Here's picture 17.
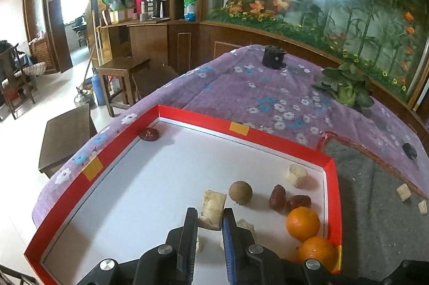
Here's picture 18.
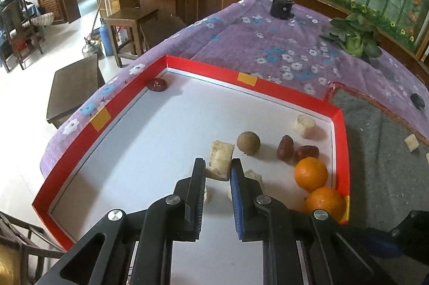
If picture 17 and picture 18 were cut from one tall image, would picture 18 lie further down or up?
down
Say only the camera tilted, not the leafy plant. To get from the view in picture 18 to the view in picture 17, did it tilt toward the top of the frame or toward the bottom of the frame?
toward the top of the frame
